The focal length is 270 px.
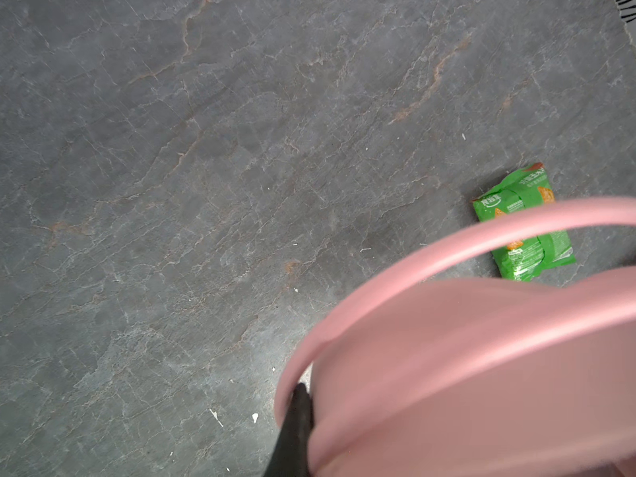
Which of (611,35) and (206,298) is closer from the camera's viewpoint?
(206,298)

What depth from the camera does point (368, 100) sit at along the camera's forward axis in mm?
352

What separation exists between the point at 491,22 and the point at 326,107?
27.8cm

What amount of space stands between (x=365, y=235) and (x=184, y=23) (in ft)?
1.059

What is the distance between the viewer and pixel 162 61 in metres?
0.312

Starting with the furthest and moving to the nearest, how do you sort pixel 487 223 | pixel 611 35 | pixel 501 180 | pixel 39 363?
pixel 611 35 > pixel 501 180 > pixel 39 363 > pixel 487 223

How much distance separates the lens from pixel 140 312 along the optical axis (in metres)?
0.299

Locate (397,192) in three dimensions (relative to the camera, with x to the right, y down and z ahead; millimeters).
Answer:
(106, -56, 355)

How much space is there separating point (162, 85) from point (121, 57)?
0.166 feet

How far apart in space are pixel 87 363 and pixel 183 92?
30.6cm

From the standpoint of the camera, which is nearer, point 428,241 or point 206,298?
point 206,298

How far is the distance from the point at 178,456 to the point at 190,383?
77 mm

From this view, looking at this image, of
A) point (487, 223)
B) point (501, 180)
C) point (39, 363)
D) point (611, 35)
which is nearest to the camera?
point (487, 223)

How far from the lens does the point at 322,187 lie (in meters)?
0.338

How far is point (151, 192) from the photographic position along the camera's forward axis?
1.001 ft

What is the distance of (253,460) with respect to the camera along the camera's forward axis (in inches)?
12.32

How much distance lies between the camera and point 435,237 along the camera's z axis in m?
0.362

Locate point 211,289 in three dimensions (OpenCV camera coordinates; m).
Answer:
(-0.125, 0.056, 0.312)

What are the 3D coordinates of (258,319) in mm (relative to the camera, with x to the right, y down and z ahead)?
(-72, 92, 320)

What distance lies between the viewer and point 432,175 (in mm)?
364

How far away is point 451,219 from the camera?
36.7 cm

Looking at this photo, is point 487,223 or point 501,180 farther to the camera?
point 501,180

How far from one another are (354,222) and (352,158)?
0.078m
